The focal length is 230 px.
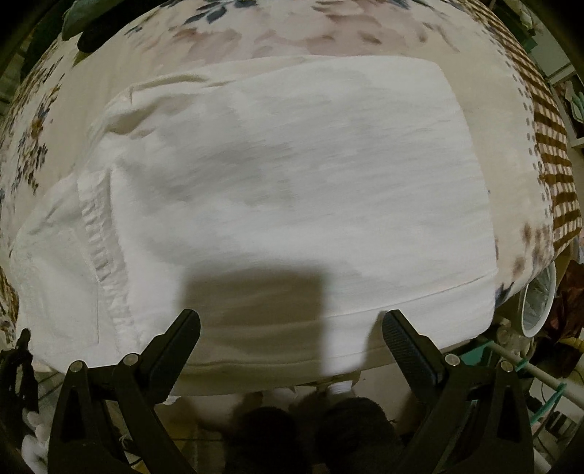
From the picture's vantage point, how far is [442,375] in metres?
0.061

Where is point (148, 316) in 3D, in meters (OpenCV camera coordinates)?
(-0.116, 0.056, 0.156)

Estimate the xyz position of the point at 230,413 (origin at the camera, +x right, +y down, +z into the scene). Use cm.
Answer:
(-23.4, 65.0, 70.8)

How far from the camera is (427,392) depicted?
0.063 m

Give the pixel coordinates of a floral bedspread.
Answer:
(91, 66)

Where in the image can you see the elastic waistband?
(106, 241)

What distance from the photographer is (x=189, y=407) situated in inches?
27.83

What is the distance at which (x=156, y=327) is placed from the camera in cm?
15.5

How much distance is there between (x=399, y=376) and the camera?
0.718 m

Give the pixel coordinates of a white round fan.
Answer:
[537, 303]

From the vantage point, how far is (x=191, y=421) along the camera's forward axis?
713mm

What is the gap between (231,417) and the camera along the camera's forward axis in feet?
2.330

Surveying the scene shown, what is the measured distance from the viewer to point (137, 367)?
0.063 meters
